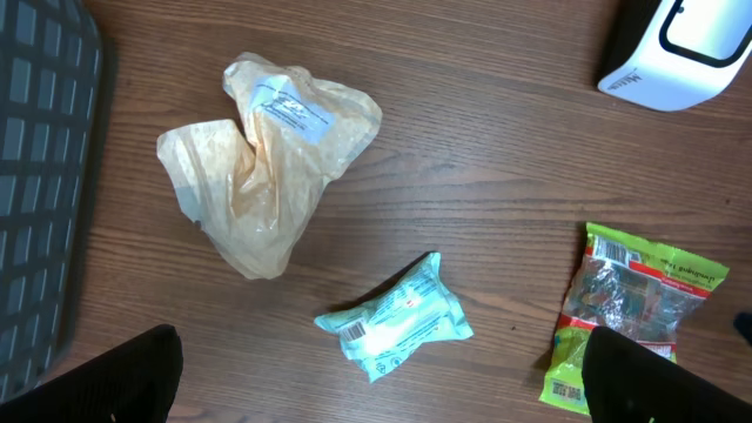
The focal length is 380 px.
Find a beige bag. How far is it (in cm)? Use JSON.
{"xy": [249, 182], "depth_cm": 30.7}
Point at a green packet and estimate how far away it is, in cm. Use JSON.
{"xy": [643, 282], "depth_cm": 36.8}
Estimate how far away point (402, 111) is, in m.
0.368
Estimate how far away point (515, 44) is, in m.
0.371
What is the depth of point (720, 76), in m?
0.314
